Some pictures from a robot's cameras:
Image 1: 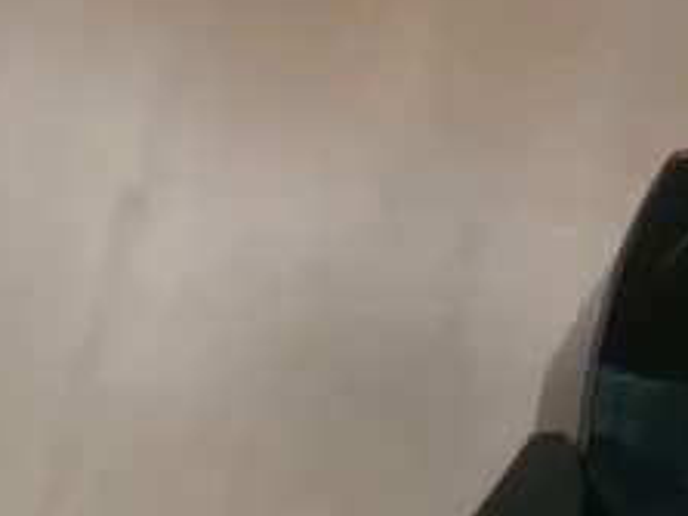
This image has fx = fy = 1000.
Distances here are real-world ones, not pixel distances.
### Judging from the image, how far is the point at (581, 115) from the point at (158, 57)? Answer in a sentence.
It comes to 8.9 cm.

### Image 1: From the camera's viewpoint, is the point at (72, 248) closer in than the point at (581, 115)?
Yes

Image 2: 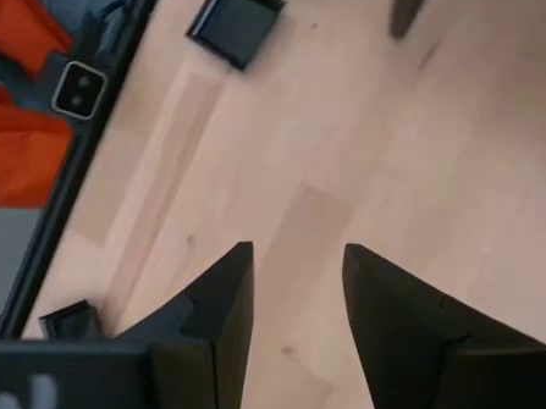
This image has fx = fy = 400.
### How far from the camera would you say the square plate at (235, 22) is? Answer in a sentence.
The square plate at (235, 22) sits about 31.6 cm away.

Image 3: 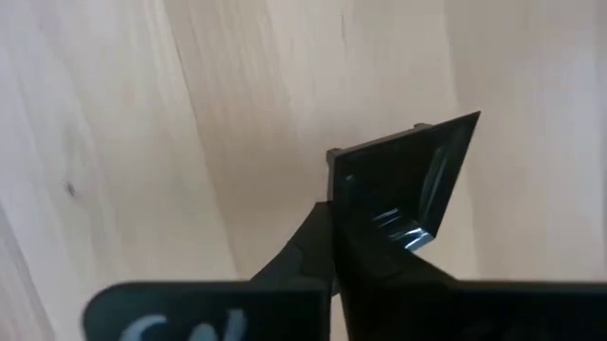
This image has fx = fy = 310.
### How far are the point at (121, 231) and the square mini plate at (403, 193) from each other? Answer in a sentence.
It comes to 12.9 cm.

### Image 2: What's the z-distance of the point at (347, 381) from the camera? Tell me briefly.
About 29.2 cm from the camera.

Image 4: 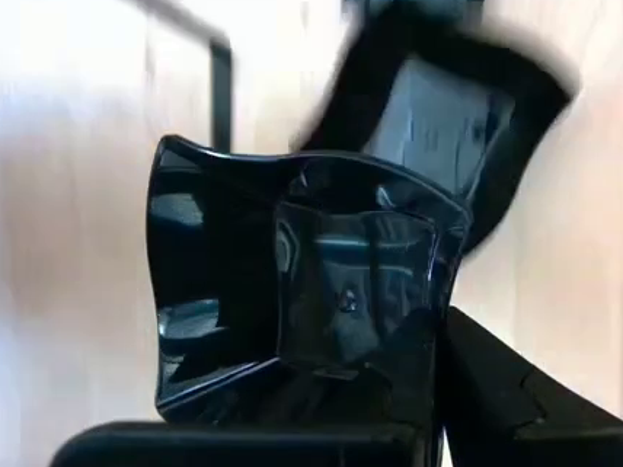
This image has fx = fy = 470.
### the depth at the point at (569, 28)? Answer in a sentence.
That's 19.0 cm.

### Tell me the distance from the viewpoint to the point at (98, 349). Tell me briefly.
Approximately 26.7 cm.

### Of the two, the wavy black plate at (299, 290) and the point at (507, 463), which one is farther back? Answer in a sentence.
The wavy black plate at (299, 290) is farther.

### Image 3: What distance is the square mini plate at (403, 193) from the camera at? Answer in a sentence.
That's 11.3 cm.

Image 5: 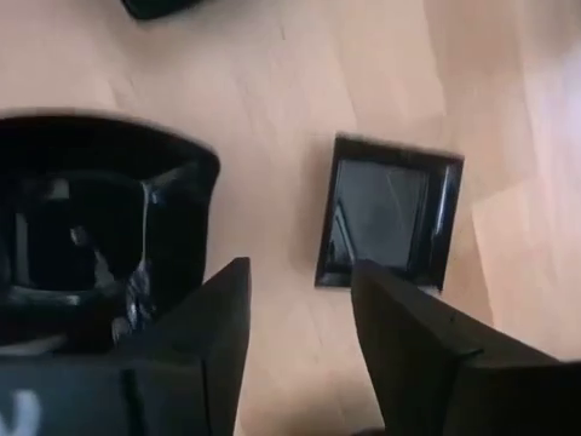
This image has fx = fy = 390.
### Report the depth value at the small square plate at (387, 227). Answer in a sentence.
It's 18.4 cm away.

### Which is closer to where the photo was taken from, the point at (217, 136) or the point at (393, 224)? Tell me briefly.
The point at (217, 136), it seems.

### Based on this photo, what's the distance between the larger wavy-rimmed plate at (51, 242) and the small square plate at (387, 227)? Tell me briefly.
Best guess: 14.0 cm.

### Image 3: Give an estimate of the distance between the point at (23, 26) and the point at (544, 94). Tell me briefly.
Roughly 25.9 cm in a straight line.

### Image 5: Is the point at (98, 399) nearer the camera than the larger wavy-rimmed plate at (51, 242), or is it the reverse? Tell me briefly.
The point at (98, 399), it seems.

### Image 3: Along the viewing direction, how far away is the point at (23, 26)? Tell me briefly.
About 13.6 cm from the camera.

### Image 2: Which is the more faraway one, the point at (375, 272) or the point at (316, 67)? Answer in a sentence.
The point at (316, 67) is further away.

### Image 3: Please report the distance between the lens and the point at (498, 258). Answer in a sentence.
It's 17.2 cm away.

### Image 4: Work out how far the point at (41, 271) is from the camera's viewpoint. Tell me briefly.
About 27.8 cm from the camera.

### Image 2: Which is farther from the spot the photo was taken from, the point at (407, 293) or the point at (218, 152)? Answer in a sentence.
It would be the point at (218, 152).

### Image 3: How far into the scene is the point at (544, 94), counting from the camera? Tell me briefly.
Roughly 16.8 cm from the viewpoint.

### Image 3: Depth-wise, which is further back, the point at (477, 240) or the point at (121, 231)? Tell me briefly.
The point at (477, 240), I'd say.

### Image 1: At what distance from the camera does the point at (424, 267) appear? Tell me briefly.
20.1 cm from the camera.

